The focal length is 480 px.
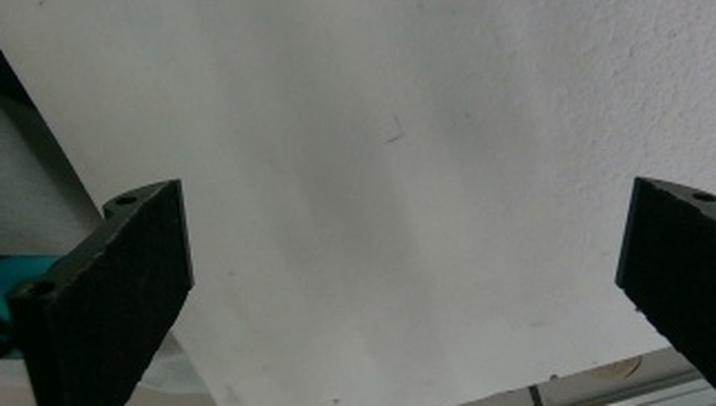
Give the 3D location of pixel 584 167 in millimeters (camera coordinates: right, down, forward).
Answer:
(68, -11, 146)

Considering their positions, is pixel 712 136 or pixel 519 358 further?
pixel 519 358

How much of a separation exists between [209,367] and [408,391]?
0.07 m

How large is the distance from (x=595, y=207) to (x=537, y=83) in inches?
1.73

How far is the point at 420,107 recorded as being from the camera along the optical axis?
0.14 meters

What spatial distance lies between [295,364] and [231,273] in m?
0.04

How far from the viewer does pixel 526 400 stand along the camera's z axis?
2.626 feet

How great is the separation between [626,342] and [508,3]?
121 millimetres

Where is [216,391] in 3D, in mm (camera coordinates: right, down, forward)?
(-51, 68, 176)

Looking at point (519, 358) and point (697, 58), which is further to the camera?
point (519, 358)

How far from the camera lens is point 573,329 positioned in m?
0.17

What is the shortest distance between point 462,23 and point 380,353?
4.37 inches

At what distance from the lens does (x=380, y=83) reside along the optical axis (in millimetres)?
137

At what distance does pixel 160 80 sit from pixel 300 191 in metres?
0.05

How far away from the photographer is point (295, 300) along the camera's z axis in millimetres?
163

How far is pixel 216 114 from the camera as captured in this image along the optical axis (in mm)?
141

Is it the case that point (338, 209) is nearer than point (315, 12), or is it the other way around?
point (315, 12)

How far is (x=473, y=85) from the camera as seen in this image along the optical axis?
0.14m

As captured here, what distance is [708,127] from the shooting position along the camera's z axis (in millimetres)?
142

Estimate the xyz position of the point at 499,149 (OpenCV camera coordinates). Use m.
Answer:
(0.042, -0.016, 0.144)

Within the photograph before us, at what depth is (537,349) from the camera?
0.555 feet
